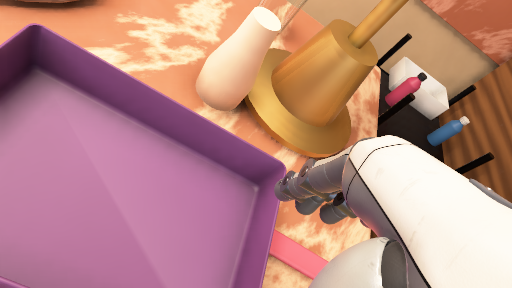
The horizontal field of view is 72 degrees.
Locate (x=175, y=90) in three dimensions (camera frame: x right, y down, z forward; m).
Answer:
(-0.100, -0.067, 0.440)

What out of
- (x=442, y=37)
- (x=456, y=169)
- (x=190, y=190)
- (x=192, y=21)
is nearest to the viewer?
(x=190, y=190)

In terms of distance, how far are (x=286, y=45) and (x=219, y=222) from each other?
1.220ft

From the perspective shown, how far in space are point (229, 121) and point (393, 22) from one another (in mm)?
1159

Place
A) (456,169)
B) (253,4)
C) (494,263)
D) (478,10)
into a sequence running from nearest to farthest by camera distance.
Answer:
(494,263), (253,4), (456,169), (478,10)

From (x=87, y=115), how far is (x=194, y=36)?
215 millimetres

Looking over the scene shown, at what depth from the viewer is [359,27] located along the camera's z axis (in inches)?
17.20

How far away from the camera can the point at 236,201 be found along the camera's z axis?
0.396 m

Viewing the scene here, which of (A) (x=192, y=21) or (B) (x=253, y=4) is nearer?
(A) (x=192, y=21)

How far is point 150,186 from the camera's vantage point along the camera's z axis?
353 mm

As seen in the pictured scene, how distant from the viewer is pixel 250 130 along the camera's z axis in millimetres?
469

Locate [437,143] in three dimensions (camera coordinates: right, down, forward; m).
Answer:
(0.640, -0.002, 1.244)

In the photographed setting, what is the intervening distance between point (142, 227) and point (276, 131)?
0.218 metres

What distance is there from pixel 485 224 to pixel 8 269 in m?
0.308

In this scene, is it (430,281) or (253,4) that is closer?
(430,281)

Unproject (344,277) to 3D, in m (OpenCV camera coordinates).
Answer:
(0.024, 0.036, 0.095)

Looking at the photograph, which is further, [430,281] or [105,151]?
[105,151]

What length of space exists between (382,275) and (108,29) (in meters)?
0.443

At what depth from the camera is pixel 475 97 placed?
4.440 ft

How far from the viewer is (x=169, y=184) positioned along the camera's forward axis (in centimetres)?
36.5

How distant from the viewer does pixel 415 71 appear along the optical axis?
4.530 feet

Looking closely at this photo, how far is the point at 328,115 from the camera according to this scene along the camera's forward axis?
0.497 meters

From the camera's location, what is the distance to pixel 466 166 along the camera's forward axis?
1102mm
